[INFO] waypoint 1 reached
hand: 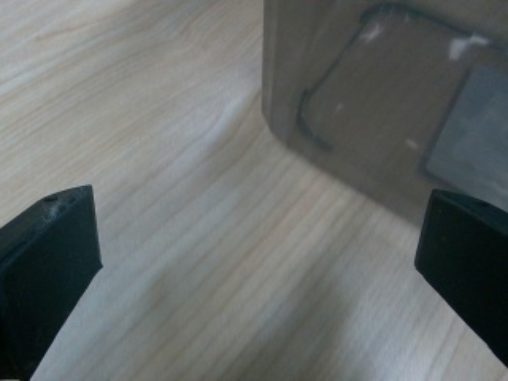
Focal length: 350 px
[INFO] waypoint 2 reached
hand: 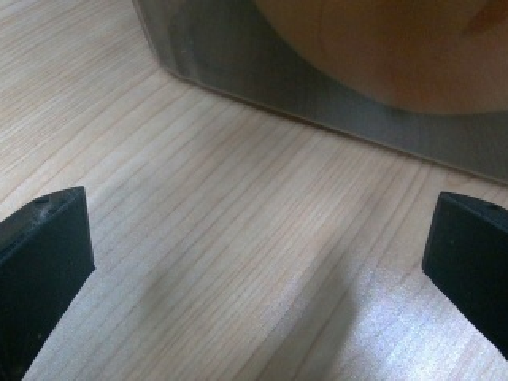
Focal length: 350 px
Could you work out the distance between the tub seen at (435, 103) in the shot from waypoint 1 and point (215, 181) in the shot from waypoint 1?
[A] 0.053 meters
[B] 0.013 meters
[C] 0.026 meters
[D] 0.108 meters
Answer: D
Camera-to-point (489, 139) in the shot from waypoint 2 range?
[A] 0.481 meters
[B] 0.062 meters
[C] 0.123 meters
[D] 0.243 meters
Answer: C
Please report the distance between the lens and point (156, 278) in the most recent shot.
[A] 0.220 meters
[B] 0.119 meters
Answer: B
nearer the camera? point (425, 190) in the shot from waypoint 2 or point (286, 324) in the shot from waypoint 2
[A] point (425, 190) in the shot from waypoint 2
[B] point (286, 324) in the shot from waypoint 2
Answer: B
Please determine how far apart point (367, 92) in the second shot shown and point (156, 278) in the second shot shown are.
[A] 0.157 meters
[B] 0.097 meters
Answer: B
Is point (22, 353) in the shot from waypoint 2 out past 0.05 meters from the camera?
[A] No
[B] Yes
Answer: B
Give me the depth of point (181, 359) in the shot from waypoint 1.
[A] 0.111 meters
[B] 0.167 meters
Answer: A
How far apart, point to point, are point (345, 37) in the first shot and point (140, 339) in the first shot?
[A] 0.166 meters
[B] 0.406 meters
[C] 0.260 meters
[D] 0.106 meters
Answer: A
